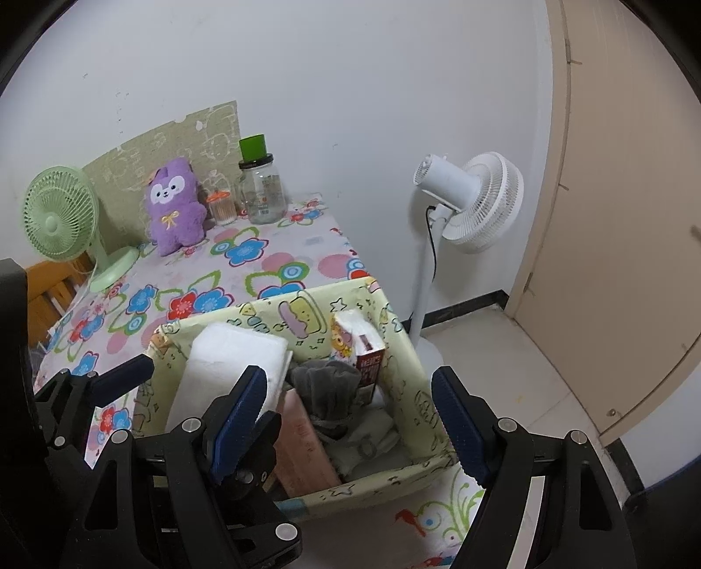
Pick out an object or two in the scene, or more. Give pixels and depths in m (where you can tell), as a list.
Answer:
- grey cloth (326,386): 0.171 m
- door (622,219)
- pink pack (301,442): 0.165 m
- box (306,311): 0.215 m
- white floor fan (469,200): 0.586 m
- cartoon carton (356,346): 0.185 m

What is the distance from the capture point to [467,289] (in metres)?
1.13

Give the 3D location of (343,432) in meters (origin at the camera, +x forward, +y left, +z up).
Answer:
(0.184, 0.004, -0.098)

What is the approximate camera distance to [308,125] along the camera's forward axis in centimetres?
55.1

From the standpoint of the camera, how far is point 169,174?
0.47 m

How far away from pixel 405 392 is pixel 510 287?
1307mm

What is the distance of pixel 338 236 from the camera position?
47.0 centimetres

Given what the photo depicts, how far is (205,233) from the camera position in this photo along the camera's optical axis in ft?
1.78

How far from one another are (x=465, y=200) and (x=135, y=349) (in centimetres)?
73.8

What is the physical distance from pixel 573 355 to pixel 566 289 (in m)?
0.30

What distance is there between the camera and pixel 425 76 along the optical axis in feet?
1.70

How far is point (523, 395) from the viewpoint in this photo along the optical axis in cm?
92.5

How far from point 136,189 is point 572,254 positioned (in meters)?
1.43

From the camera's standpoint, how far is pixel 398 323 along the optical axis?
18.0cm

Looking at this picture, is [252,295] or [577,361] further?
[577,361]

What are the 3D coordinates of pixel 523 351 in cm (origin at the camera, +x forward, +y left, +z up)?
(108.3, -83.8, -24.7)

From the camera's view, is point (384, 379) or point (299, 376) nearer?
point (299, 376)

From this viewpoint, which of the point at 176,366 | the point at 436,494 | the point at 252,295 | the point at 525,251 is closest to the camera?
the point at 436,494
